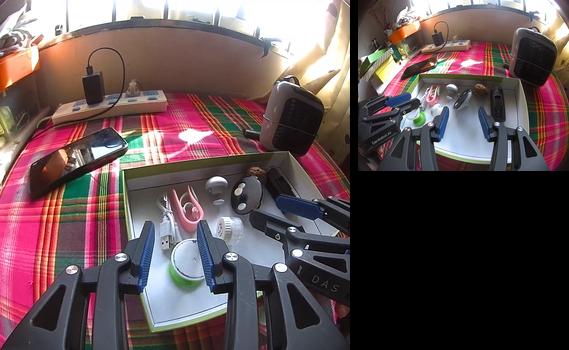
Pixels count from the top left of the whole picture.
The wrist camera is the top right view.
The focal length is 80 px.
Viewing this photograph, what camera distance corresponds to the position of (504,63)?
0.215m

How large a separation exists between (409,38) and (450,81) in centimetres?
47.5

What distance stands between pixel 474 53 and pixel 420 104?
0.261 meters

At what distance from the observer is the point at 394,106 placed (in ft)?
0.289

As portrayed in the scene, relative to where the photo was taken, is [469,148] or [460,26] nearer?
[469,148]

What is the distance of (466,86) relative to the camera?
18.2 centimetres

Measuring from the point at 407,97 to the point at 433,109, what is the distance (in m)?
0.066

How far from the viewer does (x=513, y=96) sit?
5.88 inches

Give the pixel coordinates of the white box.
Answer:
(521, 100)

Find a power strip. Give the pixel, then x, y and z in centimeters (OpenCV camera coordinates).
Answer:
(447, 46), at (-6.7, -18.6, 32.1)

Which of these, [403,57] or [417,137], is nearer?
[417,137]

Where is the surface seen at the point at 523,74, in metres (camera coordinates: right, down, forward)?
(0.140, -0.032, 0.149)

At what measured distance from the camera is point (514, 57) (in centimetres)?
14.2

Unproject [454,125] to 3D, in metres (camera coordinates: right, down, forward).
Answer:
(-0.015, 0.067, 0.133)

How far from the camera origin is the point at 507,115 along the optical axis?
0.128 meters

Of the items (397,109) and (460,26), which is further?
(460,26)

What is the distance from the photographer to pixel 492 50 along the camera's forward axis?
295 millimetres

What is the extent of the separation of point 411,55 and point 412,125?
473 millimetres

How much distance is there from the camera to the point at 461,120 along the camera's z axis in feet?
0.451

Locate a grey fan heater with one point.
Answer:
[533,56]
